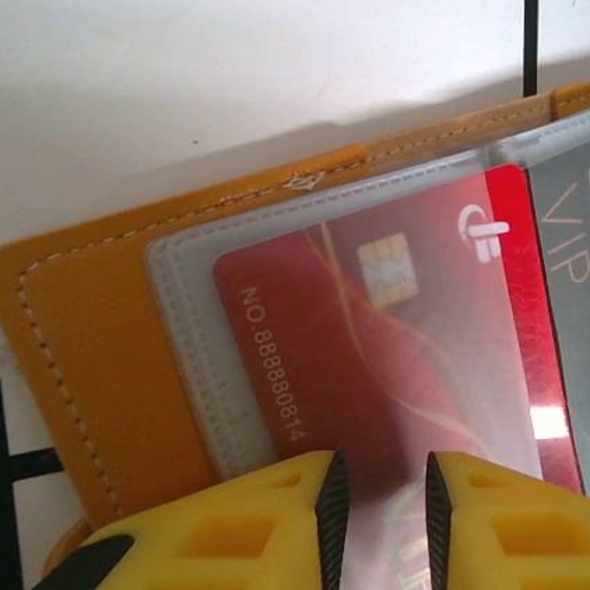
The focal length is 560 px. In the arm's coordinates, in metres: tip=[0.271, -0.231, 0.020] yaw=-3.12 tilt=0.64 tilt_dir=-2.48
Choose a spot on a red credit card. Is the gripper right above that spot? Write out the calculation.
Red credit card: at (393, 330)
Where the gripper would land: (381, 473)
Offset right in the image ≈ 0.001 m
Offset up in the image ≈ 0.025 m
Image right, in the arm's axes = (cos(yaw), sin(yaw)) = (cos(-3.12), sin(-3.12)) = (-1.000, -0.022)
Image up, in the arm's axes = (-sin(yaw), cos(yaw)) = (0.022, -1.000)
Move = offset right × image right + offset up × image up = 0.001 × (-1.000, -0.022) + 0.025 × (0.022, -1.000) = (0.000, -0.025) m
New position = tip + move = (0.271, -0.231) + (0.000, -0.025) = (0.271, -0.256) m
Length of the move = √(0.000² + (-0.025)²) = 0.025 m
Lined up (within 0.02 m)? 0.025 ≥ 0.02, so no
